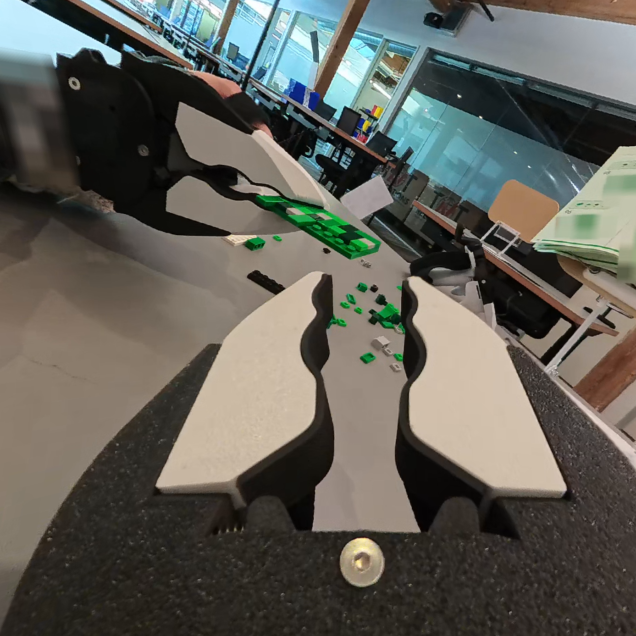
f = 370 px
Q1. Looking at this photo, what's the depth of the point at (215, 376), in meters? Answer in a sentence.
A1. The distance between the lens and the point at (215, 376) is 0.088 m.

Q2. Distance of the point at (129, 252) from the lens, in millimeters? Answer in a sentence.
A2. The point at (129, 252) is at a depth of 286 mm.

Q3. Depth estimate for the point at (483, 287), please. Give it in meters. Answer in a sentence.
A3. The z-distance from the camera to the point at (483, 287) is 0.551 m.

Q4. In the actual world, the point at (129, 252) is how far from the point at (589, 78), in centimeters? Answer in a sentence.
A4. As the crow flies, the point at (129, 252) to the point at (589, 78) is 487.7 cm.

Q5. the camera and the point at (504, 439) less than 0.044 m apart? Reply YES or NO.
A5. NO

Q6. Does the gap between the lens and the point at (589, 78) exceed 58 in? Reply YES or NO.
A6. YES

